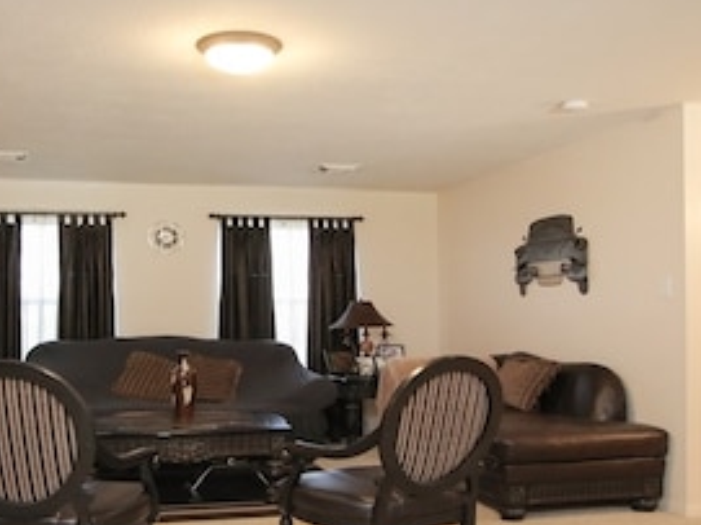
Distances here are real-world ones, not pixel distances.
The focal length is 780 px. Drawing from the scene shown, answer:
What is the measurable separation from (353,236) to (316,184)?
0.59 m

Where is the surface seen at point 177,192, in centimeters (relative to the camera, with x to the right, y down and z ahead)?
(-152, -60, 666)

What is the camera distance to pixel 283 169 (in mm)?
6128

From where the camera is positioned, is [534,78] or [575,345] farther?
[575,345]

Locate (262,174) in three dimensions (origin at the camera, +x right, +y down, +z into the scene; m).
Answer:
(-0.73, -0.70, 6.33)

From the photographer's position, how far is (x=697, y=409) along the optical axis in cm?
445

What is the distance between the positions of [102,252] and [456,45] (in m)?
3.96

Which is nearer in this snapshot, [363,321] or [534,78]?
[534,78]

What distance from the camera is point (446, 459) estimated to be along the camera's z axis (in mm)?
3080

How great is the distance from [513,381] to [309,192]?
2695 mm

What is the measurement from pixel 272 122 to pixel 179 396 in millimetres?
1706

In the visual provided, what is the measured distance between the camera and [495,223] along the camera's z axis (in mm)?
6470

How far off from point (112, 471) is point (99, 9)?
279 centimetres

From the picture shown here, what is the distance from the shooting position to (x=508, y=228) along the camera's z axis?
6.27 meters

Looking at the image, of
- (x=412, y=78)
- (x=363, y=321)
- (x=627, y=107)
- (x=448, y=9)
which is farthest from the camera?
(x=363, y=321)

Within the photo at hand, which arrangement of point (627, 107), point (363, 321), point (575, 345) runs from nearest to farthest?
point (627, 107), point (575, 345), point (363, 321)

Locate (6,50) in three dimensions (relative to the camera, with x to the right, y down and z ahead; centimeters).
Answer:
(-146, -89, 319)

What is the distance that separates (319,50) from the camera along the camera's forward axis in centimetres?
339

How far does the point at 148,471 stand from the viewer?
3.10 metres

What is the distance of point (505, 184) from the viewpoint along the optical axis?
631 cm

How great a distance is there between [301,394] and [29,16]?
11.8 feet

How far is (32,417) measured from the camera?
2.48 meters

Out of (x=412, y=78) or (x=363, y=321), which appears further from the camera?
(x=363, y=321)
